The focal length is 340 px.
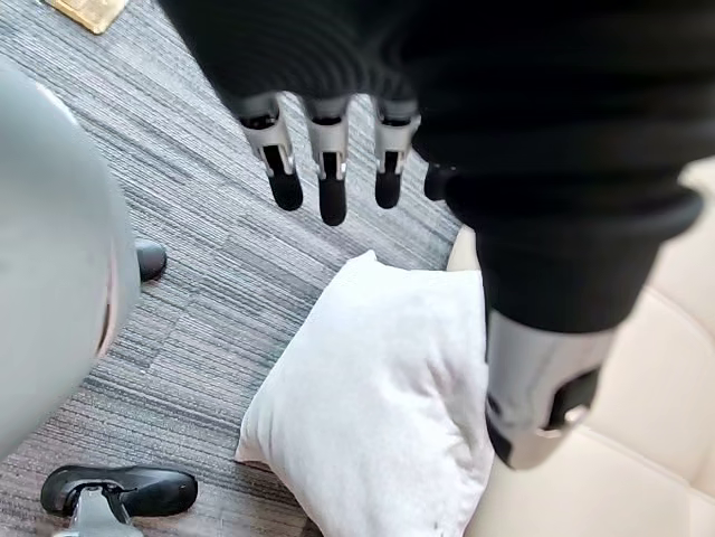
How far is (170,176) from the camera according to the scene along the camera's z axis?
1.745 feet

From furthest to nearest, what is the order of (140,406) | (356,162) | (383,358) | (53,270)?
1. (356,162)
2. (140,406)
3. (383,358)
4. (53,270)

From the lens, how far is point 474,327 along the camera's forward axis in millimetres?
335

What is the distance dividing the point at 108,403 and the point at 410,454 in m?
0.426

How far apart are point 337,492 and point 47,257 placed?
303 mm

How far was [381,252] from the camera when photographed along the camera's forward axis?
2.225ft

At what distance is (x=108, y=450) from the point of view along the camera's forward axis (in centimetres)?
45.9

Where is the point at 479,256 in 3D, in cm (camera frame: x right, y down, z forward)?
(2.3, -0.4, 6.9)

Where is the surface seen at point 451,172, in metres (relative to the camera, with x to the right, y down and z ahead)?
(0.016, -0.021, 0.066)

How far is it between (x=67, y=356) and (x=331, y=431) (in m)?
0.243

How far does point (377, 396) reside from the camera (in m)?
0.348

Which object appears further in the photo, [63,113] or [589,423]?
[589,423]

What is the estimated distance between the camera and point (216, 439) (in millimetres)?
510

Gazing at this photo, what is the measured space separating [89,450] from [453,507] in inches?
18.74

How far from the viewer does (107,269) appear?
0.218 meters

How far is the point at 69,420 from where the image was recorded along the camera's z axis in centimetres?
44.5

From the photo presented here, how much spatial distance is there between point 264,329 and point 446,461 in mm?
363

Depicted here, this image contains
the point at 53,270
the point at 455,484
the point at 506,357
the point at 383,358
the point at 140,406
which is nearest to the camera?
the point at 506,357

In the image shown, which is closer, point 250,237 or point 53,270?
point 53,270

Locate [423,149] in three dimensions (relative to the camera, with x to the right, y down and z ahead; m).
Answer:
(0.011, -0.025, 0.066)

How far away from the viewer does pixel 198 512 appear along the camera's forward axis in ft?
1.618

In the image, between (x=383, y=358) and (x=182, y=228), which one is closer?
(x=383, y=358)

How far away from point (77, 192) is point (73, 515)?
0.458 meters
